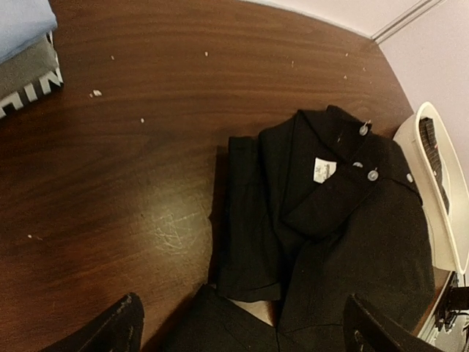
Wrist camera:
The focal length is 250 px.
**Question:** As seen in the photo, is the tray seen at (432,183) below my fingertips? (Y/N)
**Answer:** N

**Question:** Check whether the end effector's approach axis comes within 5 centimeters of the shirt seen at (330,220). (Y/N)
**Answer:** N

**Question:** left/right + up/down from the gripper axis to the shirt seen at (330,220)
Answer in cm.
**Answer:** right 8.6 centimeters, then down 4.2 centimeters

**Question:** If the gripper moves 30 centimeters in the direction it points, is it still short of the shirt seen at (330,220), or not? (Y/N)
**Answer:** N

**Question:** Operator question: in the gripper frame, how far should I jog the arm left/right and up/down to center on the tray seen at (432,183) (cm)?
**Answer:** right 31.4 centimeters, then down 4.7 centimeters

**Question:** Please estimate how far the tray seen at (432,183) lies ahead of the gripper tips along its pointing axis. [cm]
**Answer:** approx. 23.5 centimeters

